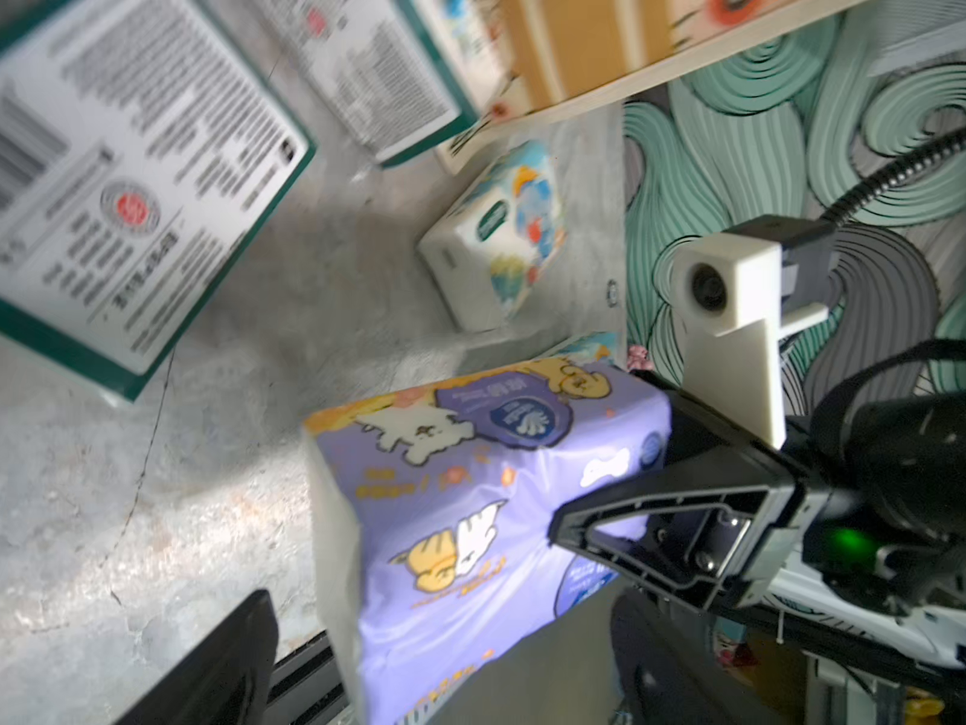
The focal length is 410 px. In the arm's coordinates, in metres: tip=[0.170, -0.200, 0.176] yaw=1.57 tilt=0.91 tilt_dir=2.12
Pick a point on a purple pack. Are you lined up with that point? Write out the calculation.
Purple pack: pixel (456, 502)
Going straight down, the gripper lands at: (390, 569)
Gap right in the image: about 0.020 m
Gap up in the image: about 0.013 m
Image right, in the arm's axes = (cos(yaw), sin(yaw)) = (cos(1.57), sin(1.57)) = (0.001, 1.000)
Image up, in the arm's axes = (-sin(yaw), cos(yaw)) = (-1.000, 0.001)
Move = gap right * image right + gap up * image up = 0.020 * (0.001, 1.000) + 0.013 * (-1.000, 0.001) = (-0.013, 0.020) m
New position = tip + move = (0.170, -0.200) + (-0.013, 0.020) = (0.157, -0.180) m
Distance to move = sqrt((-0.013)^2 + 0.020^2) = 0.024 m
Lined up (within 0.02 m)? 0.024 >= 0.02, so no
